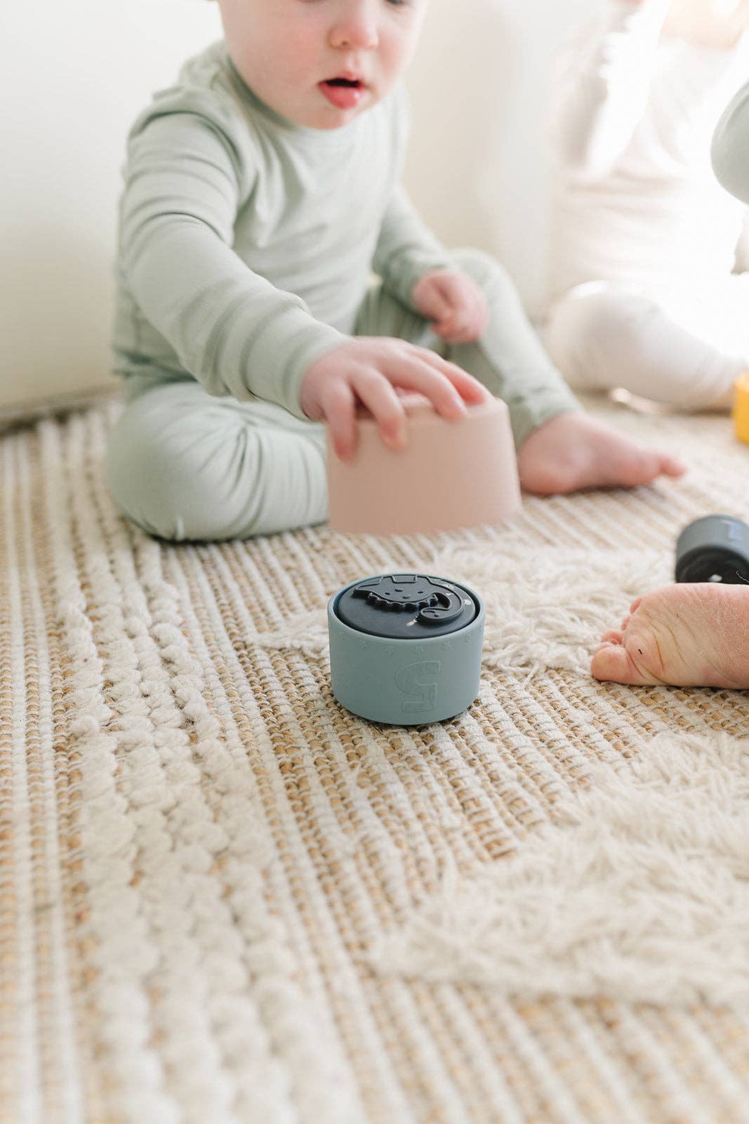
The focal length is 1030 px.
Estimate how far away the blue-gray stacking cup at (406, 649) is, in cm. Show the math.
Edges: (329, 649), (482, 649)
Actual size ≈ 8.7 cm
Size in pixels = 482 − 329 = 153 px
Depth = focal length × actual size / size in pixels = 1030 × 8.7 / 153 = 58.6 cm
